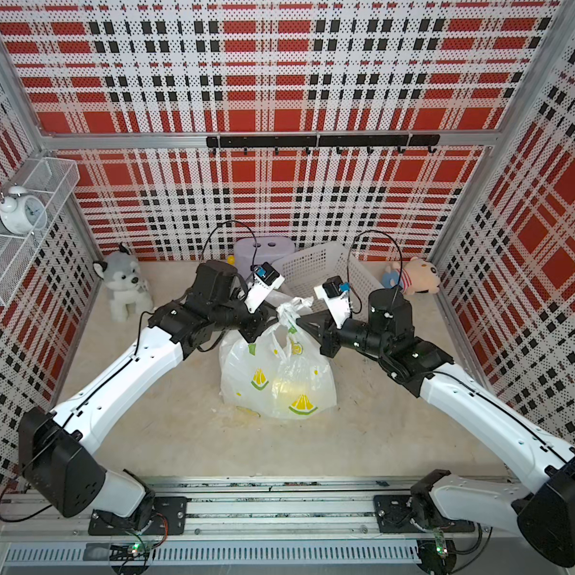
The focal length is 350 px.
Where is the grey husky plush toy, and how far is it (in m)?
(130, 292), 1.014 m
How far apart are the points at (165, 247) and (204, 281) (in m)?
0.716
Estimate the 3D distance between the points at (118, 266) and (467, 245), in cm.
105.2
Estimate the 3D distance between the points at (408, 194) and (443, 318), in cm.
40.2
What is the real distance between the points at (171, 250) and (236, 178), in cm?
37.9
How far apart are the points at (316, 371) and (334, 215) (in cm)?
56.2
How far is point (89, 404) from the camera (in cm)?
44.0
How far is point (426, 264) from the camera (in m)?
1.111
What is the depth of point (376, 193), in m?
1.082
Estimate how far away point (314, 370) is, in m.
0.830
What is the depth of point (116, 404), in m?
0.447
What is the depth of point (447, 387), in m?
0.517
